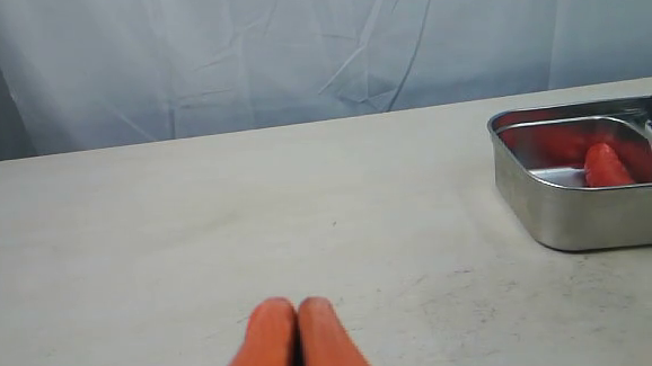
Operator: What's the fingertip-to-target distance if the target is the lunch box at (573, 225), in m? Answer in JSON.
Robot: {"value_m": 0.370}
